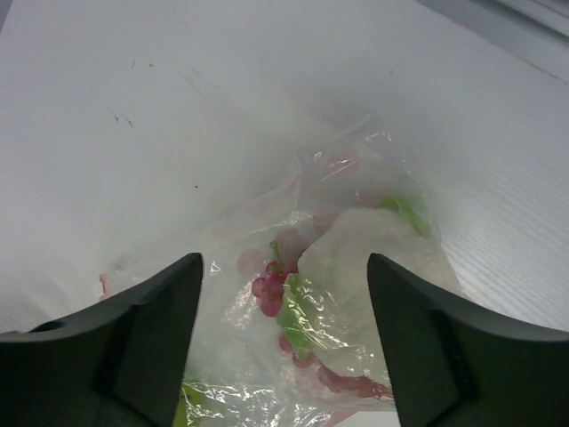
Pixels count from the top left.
The point at (521, 170): less than 43 cm from camera? Write 1 for yes and 0 for no.
1

Quick one: the point at (130, 372) nearer the lens than the point at (460, 175)? Write 1 for yes and 0 for no.
1

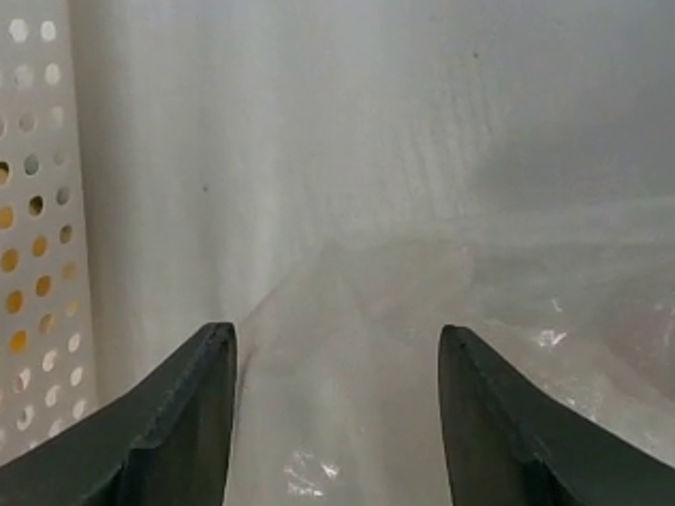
The point at (372, 387): less than 9.3 cm from camera? Write 1 for yes and 0 for no.
0

Quick one: the point at (532, 58) nearer the lens than the point at (268, 361)? Write 1 for yes and 0 for no.
1

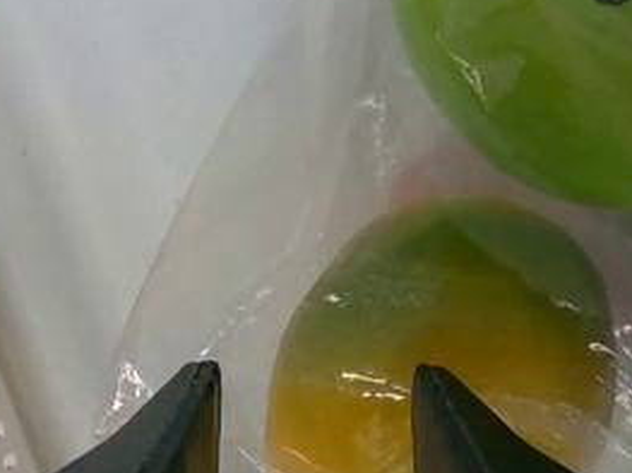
The point at (460, 447): less than 5 cm from camera? Write 1 for yes and 0 for no.
0

Quick one: the point at (198, 313) nearer the lens than the point at (570, 154)? Write 1 for yes and 0 for no.
0

